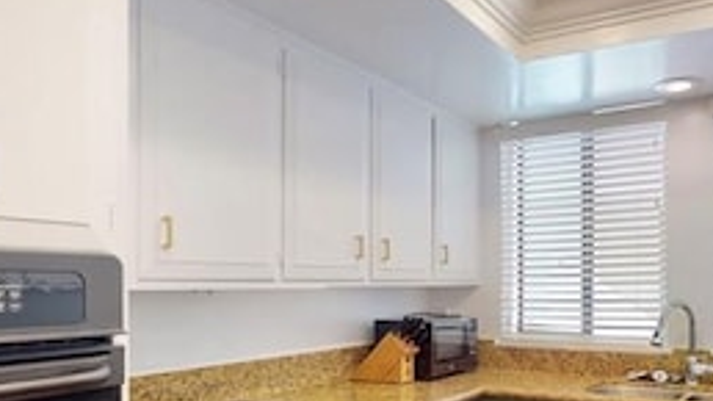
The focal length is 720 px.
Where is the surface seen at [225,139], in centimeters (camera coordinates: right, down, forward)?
(-39, -17, 227)

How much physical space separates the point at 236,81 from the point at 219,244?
512 mm

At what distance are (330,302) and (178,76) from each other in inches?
56.1

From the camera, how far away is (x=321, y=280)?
8.71 ft

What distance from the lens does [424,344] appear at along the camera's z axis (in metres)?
3.30

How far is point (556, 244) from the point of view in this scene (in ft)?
11.9

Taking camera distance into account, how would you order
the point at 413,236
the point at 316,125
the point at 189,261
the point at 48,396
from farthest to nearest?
the point at 413,236 > the point at 316,125 > the point at 189,261 > the point at 48,396

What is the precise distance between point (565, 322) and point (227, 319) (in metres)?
1.75

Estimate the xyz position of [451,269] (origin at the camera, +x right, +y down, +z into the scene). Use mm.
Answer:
(491, 357, 3535)

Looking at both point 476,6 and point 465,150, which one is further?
point 465,150

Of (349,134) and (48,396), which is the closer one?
(48,396)

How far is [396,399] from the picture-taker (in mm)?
2758

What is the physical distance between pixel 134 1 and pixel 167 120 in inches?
12.2

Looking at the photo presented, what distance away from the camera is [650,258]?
3.32 meters

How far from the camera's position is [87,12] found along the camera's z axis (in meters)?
1.47

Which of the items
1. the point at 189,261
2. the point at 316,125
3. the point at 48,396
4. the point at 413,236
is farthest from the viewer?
the point at 413,236

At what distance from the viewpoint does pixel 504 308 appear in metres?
3.73

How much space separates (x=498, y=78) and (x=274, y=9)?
1.05 meters

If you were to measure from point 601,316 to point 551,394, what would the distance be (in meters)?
0.72

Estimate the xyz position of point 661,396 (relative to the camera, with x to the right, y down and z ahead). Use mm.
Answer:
(1359, 871, 2970)

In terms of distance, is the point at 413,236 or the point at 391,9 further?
the point at 413,236

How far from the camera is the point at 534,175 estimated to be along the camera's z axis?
12.3 feet

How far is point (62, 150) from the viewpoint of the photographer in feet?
4.59
